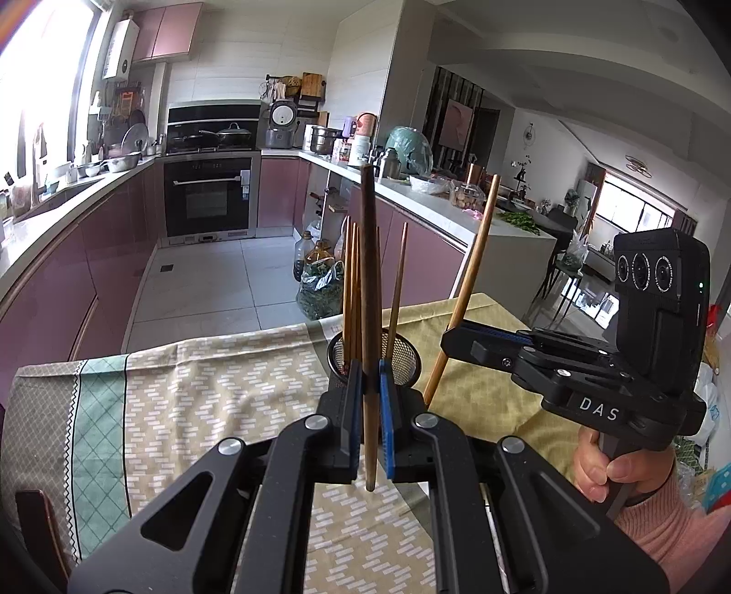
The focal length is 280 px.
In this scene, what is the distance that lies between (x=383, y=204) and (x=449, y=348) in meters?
1.076

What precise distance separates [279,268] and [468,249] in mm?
1519

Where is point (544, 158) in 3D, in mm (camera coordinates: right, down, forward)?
(3373, -2631, 4148)

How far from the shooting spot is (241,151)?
73.09 inches

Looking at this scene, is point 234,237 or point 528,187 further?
point 528,187

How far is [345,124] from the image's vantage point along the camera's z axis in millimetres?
1767

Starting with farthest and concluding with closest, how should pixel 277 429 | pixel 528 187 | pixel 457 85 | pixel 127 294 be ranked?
pixel 528 187
pixel 457 85
pixel 127 294
pixel 277 429

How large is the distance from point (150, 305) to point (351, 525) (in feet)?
5.742

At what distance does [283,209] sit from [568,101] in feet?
13.051

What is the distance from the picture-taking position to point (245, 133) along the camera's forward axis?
190.8cm

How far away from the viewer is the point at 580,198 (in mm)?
4999

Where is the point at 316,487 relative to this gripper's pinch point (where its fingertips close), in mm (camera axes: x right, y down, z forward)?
(-50, 148, 90)

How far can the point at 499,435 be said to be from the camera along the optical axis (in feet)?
0.976

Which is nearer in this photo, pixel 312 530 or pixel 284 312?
pixel 312 530

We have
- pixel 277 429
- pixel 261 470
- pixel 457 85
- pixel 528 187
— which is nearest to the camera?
pixel 261 470

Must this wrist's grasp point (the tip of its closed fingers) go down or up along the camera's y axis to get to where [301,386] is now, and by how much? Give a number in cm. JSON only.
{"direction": "down", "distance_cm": 7.5}

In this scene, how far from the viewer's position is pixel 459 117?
123.61 inches

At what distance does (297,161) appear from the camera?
210.6 centimetres

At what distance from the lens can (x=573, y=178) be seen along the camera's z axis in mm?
4895

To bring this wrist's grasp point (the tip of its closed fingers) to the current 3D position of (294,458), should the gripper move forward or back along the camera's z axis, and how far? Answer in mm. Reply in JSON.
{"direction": "back", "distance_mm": 68}

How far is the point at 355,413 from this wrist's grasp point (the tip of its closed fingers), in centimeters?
4.6

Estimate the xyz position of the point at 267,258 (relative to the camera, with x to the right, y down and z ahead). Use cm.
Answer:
(-77.9, -28.8, 206.5)

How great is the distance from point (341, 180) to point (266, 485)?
1747mm

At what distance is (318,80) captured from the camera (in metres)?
2.153

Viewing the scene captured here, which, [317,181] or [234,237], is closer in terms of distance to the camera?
[317,181]

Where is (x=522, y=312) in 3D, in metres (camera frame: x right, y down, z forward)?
(0.732, 0.081, 1.196)

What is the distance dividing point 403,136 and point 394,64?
0.563 meters
